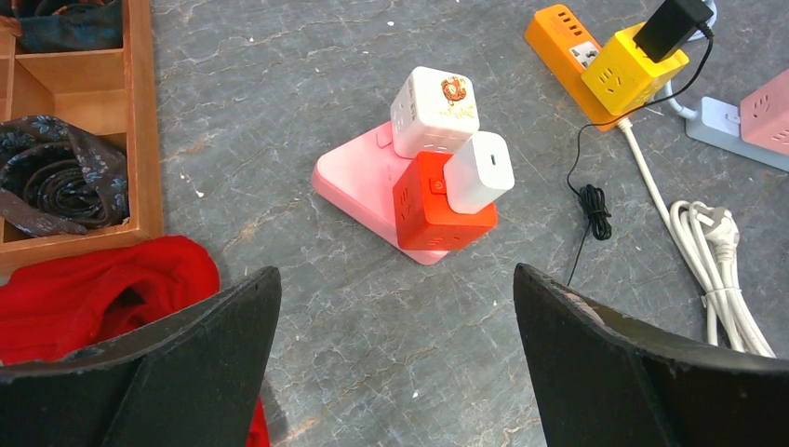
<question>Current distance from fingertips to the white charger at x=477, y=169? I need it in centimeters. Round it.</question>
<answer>13</answer>
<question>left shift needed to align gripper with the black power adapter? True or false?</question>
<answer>false</answer>
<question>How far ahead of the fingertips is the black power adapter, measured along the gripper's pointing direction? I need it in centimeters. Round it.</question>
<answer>28</answer>
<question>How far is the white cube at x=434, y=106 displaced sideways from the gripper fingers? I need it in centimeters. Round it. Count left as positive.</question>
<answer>-3</answer>
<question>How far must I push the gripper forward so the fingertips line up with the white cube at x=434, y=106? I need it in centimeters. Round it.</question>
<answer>19</answer>
